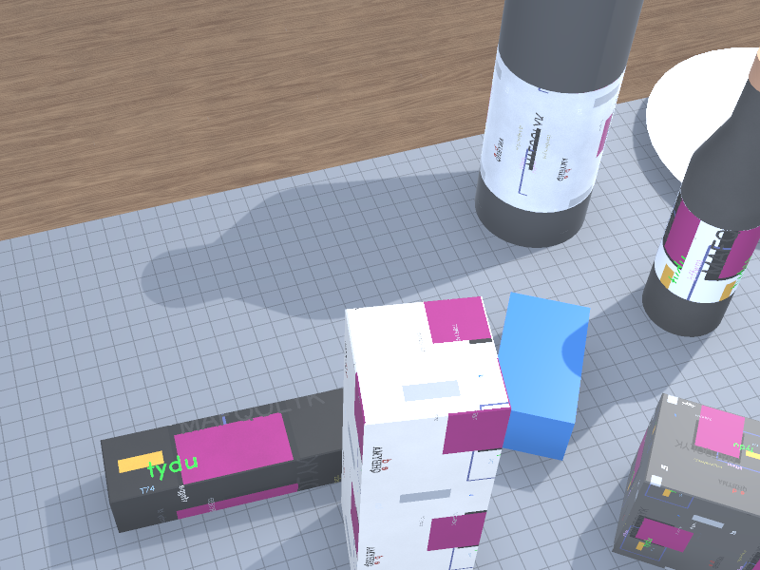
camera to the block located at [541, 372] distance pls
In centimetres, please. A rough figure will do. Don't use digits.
seventy-one centimetres

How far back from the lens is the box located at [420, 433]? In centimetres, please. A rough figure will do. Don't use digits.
fifty-one centimetres

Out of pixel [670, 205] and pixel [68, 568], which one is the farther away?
pixel [670, 205]

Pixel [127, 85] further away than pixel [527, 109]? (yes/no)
yes

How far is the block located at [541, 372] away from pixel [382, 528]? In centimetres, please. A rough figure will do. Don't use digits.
eighteen centimetres

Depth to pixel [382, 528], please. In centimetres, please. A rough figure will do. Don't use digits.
fifty-eight centimetres

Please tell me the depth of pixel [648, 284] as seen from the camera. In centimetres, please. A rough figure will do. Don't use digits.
eighty centimetres

